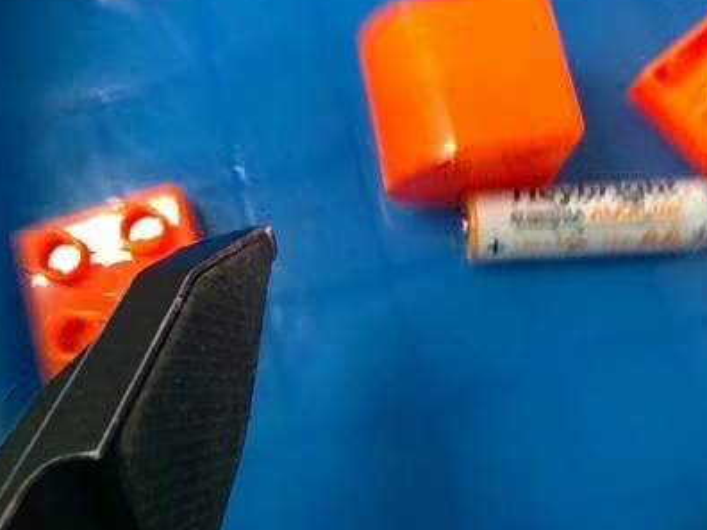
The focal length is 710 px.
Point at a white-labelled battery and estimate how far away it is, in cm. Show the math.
Location: (604, 218)
Endpoints: (590, 183), (593, 256)
Size in pixels = √((593 − 590)² + (256 − 183)²) = 73 px
Physical size ≈ 1.4 cm
Depth = focal length × physical size / size in pixels = 710 × 1.4 / 73 = 13.6 cm
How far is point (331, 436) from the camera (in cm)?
12.8
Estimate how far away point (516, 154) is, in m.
0.123
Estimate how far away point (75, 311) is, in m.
0.118
